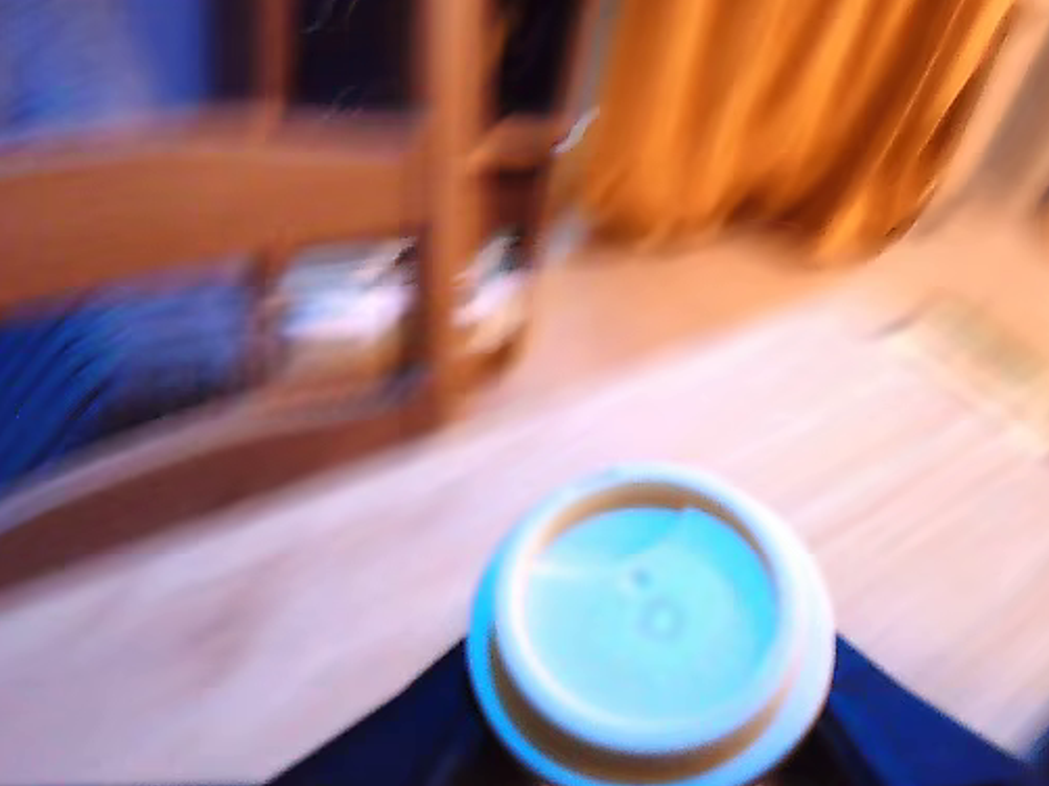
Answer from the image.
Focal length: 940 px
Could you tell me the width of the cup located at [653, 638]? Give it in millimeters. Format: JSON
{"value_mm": 33}

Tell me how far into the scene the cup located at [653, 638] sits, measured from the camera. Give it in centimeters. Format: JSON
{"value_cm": 9.0}

